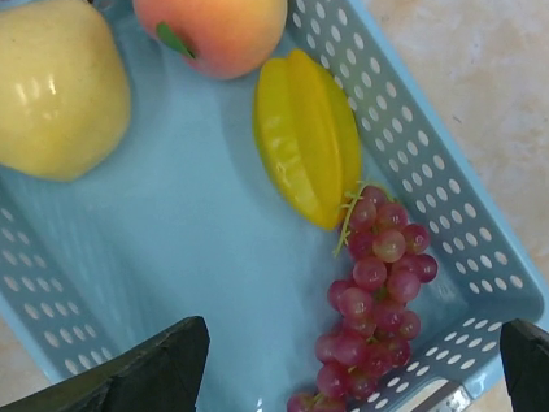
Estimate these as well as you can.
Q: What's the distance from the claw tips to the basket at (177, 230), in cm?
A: approx. 18.7 centimeters
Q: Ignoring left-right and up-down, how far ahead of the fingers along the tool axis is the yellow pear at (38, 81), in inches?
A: approx. 5.0 inches
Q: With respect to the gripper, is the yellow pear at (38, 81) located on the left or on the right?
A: left
